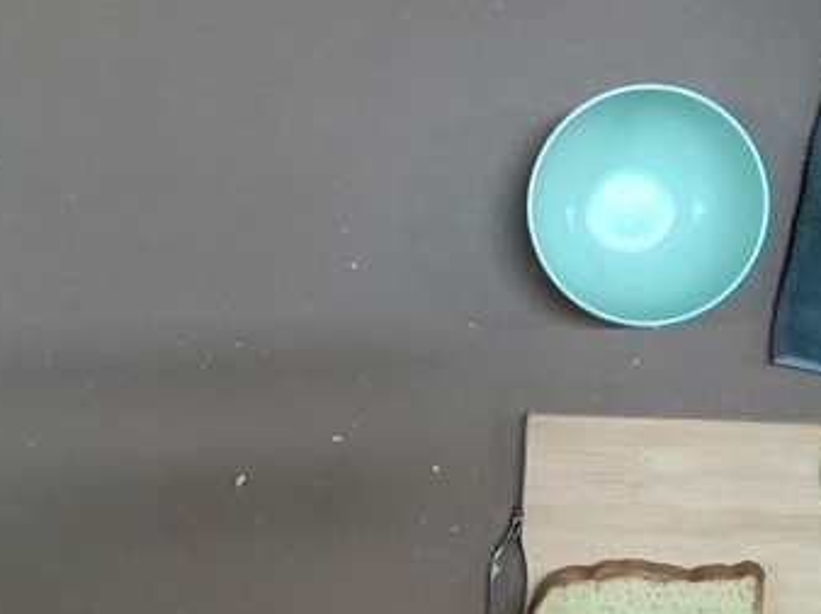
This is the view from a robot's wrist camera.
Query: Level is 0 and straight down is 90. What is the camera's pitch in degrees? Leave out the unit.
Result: 86
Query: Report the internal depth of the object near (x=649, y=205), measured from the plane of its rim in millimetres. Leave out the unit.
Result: 36
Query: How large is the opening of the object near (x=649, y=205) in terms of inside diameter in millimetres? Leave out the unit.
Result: 118
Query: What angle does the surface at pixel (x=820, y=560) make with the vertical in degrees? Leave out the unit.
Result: 89
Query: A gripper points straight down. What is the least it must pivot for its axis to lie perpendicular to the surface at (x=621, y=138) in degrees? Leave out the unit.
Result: 29
